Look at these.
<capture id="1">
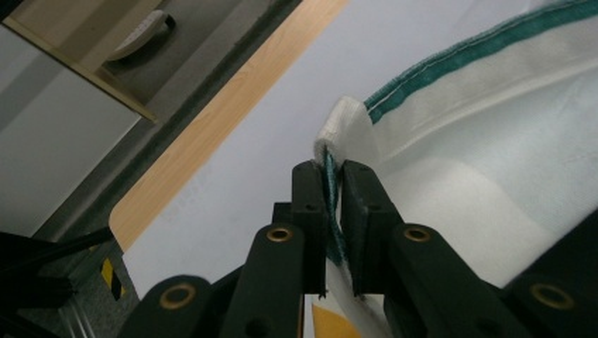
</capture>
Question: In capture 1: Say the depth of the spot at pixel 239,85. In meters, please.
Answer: 0.449 m

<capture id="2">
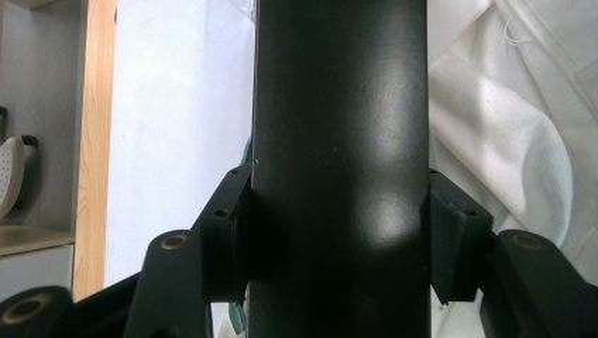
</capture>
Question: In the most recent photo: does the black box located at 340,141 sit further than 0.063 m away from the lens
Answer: yes

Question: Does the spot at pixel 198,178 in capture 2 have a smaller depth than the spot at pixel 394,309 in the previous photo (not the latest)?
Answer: no

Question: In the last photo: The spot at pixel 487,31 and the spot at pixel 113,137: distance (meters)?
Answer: 0.397 m

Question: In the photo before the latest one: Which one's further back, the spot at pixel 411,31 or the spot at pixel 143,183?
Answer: the spot at pixel 143,183

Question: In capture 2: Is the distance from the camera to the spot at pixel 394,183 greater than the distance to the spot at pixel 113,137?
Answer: no

